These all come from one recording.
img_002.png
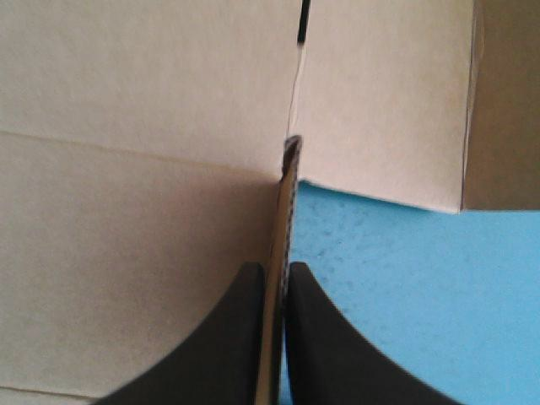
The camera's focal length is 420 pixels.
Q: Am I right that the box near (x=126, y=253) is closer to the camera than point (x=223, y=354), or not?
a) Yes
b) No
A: b) No
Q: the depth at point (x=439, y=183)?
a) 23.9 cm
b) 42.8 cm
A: a) 23.9 cm
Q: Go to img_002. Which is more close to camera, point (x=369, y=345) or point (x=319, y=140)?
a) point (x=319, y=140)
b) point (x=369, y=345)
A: b) point (x=369, y=345)
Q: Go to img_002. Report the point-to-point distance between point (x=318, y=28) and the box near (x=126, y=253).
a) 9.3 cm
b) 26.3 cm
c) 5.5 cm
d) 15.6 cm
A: d) 15.6 cm
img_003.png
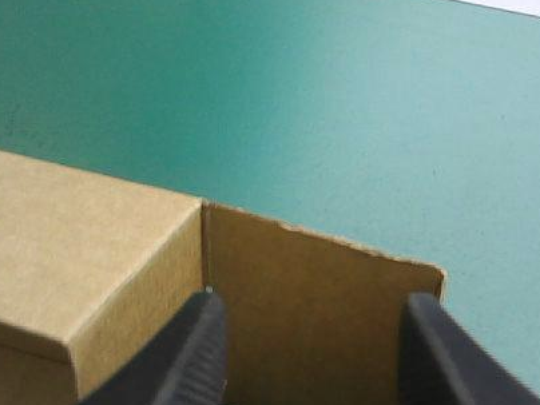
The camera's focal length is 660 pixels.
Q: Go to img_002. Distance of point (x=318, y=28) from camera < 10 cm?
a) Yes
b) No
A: b) No
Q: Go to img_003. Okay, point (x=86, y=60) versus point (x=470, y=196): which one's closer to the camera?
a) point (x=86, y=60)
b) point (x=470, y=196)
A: b) point (x=470, y=196)
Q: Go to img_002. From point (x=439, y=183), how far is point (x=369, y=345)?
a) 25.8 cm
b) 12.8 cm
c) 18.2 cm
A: c) 18.2 cm
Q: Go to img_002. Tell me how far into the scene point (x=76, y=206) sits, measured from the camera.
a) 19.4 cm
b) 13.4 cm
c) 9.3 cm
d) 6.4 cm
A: a) 19.4 cm
